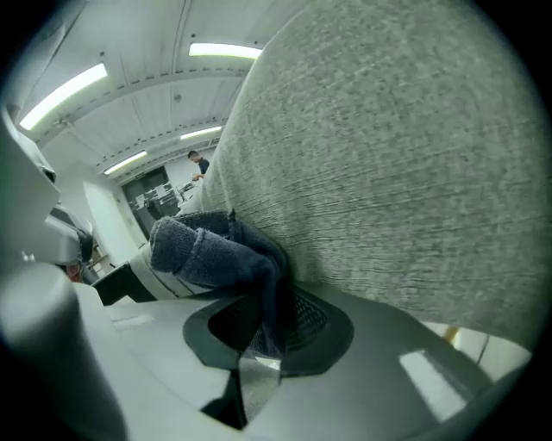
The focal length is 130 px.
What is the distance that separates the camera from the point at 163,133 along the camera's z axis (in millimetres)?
2491

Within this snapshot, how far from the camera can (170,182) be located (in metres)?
4.065

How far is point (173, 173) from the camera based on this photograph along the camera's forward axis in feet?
13.476

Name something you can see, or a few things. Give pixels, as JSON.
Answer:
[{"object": "dark blue cloth", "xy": [212, 251]}]

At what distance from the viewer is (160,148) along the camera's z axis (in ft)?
9.957

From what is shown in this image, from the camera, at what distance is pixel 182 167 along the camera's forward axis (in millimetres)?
4262

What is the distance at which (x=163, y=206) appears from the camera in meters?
4.073

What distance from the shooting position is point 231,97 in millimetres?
2531
